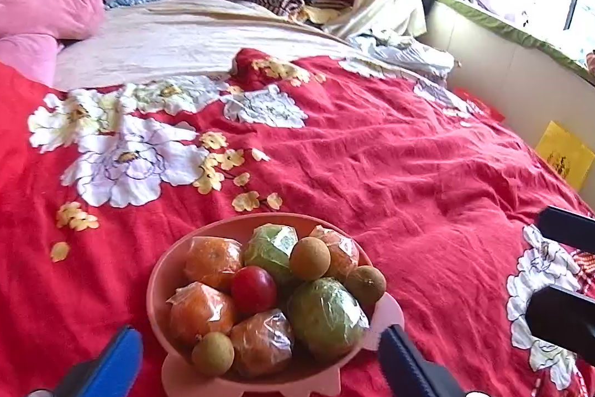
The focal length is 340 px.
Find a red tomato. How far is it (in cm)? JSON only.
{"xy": [253, 290], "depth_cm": 20.5}
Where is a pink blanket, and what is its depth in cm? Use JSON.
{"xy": [14, 20], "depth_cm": 48.5}
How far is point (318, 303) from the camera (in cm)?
19.4
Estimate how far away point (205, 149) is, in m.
0.324
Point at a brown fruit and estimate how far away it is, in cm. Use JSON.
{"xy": [311, 257], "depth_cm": 20.6}
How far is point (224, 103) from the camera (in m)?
0.396
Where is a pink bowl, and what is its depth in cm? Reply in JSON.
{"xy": [198, 395], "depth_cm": 17.1}
